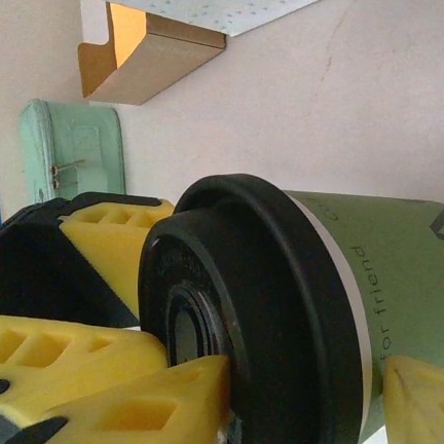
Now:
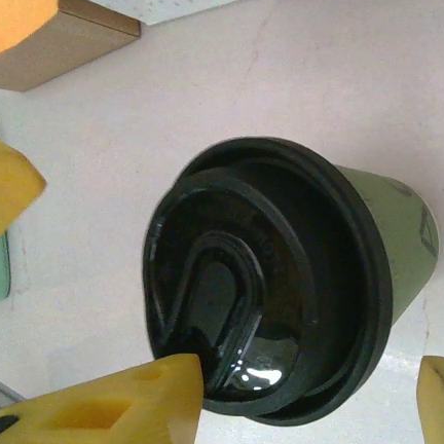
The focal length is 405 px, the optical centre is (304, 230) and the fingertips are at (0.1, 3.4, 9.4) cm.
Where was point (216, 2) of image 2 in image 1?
[291, 7]
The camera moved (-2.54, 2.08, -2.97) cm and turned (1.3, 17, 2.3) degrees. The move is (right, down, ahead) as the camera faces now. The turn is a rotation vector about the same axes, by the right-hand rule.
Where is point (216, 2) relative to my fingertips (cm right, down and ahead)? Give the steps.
In image 1: (291, 7)
Lens distortion: small
With the camera's turn undone = (291, 7) rotated by (-1.3, -17, -2.3) degrees = (157, 9)
Parallax in x = 157 - 216 = -59 px
Pixels from centre = 157 - 304 = -147 px
Depth = (focal length × move right - pixels from centre × move ahead) / parallax = (405 × (-2.54) - (-147) × (-2.97)) / (-59) = (-1028.7 - 436.59) / (-59) = -1465.29 / (-59) = 24.8 cm
Right of the camera ≈ -5.5 cm
Down from the camera ≈ -14.1 cm
Offset = (right, down, depth) - fingertips = (-5.5, -14.1, 24.8) - (0.1, 3.4, 9.4) = (-5.6, -17.5, 15.4) cm
Would closing now pinch that exact spot? no
